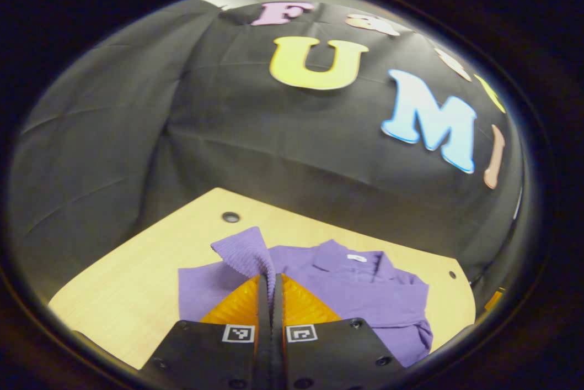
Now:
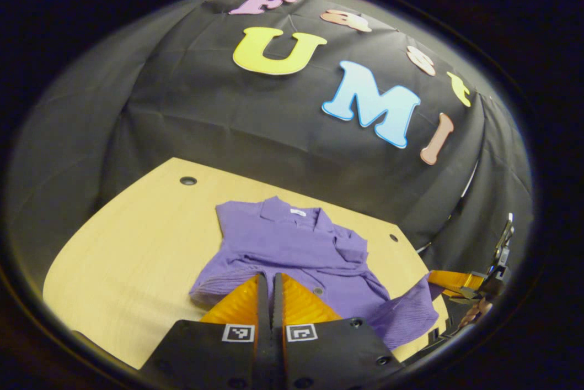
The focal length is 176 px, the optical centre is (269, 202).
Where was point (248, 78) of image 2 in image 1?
[292, 95]
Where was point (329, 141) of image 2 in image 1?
[393, 169]
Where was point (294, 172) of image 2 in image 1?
[354, 206]
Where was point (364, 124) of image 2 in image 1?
[430, 146]
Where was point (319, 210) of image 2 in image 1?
[380, 253]
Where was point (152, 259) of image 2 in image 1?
[171, 313]
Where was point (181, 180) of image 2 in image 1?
[223, 216]
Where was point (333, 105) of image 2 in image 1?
[394, 124]
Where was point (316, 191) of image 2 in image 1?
[376, 229]
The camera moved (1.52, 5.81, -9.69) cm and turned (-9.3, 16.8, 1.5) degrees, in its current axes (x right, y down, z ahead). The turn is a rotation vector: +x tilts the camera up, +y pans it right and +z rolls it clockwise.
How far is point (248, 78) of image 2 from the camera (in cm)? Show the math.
Same point in image 1: (292, 95)
Lens distortion: too large to triangulate
Depth ≈ 53.4 cm
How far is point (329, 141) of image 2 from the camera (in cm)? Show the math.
Same point in image 1: (393, 169)
Lens distortion: too large to triangulate
Depth ≈ 63.7 cm
